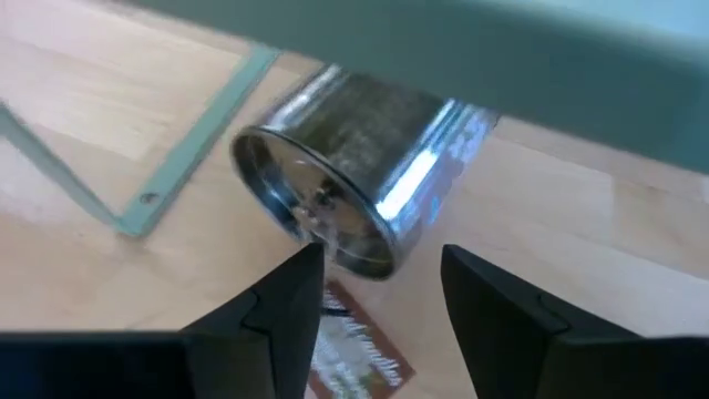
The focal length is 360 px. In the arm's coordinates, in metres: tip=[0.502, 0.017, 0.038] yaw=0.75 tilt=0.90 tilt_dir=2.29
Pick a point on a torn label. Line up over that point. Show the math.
Torn label: at (355, 349)
Spot straight below the gripper: (373, 303)
Gap right in the picture ~ -0.009 m
Gap up in the picture ~ -0.018 m
Picture right, in the arm's axes = (cos(yaw), sin(yaw)) = (cos(0.75), sin(0.75)) = (0.732, 0.682)
Picture up, in the arm's axes = (-sin(yaw), cos(yaw)) = (-0.682, 0.732)
Move = gap right * picture right + gap up * picture up = -0.009 * (0.732, 0.682) + (-0.018) * (-0.682, 0.732) = (0.006, -0.019) m
New position = tip + move = (0.502, 0.017) + (0.006, -0.019) = (0.508, -0.002) m
Length of the move = sqrt(0.006**2 + (-0.019)**2) = 0.01992 m
Lined up before moving (within 0.02 m)? 0.01992 < 0.02, so yes
